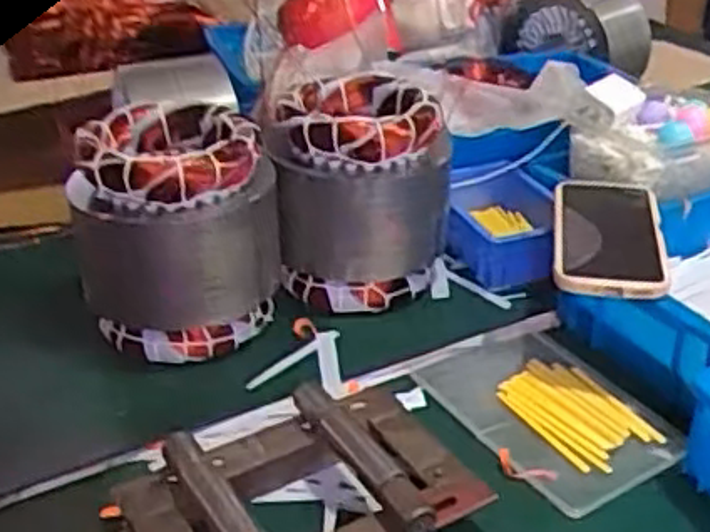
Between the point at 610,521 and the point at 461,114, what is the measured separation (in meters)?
0.42

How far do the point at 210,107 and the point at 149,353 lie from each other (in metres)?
0.20

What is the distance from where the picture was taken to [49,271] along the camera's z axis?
0.86 meters

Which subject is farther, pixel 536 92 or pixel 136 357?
pixel 536 92

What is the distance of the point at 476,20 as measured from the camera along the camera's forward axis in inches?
46.92

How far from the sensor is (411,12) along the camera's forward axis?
1.27 metres

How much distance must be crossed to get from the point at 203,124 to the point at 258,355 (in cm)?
18.8

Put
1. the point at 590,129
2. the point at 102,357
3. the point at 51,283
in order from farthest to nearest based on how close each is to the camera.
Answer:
the point at 590,129 > the point at 51,283 > the point at 102,357

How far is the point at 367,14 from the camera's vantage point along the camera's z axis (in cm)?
111.1

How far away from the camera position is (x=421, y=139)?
787 mm

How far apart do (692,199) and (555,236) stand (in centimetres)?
14.0

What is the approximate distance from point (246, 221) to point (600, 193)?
1.102 ft

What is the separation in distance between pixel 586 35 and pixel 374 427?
0.72 metres

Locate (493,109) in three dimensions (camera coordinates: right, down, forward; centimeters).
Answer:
(13.0, -14.8, 93.7)

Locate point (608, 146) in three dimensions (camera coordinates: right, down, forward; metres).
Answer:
(0.236, -0.111, 0.920)

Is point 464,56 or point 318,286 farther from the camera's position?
point 464,56

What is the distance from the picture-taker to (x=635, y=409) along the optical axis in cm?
74.0

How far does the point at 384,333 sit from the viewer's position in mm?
833

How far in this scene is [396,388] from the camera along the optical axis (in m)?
0.75

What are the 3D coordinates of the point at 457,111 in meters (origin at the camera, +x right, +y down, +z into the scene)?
(0.096, -0.144, 0.926)

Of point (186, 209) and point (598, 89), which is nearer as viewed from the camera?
point (186, 209)

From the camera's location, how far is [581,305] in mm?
770

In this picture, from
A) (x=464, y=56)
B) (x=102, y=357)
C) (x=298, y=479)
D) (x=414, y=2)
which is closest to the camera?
(x=298, y=479)
